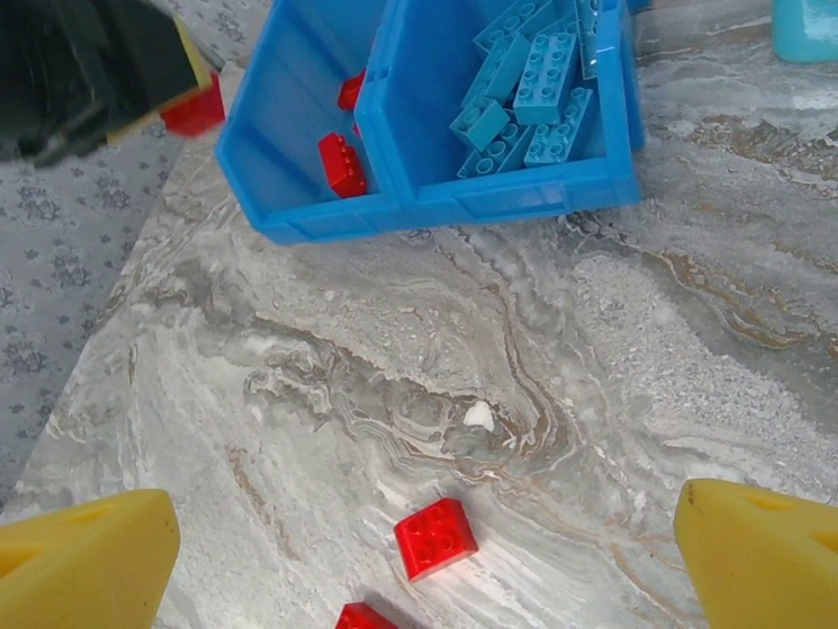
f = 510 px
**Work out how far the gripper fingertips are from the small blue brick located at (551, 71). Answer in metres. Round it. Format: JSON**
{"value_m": 0.34}

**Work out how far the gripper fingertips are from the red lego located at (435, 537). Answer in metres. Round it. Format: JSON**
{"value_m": 0.22}

